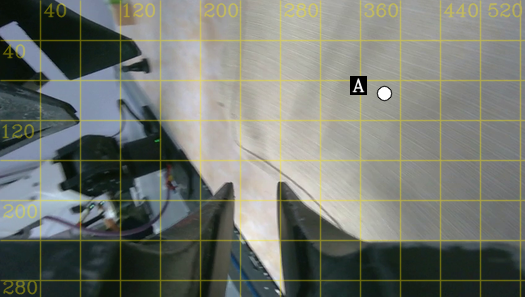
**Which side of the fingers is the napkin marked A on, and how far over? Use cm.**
6.4 cm right

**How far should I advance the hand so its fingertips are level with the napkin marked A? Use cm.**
About 2.6 cm

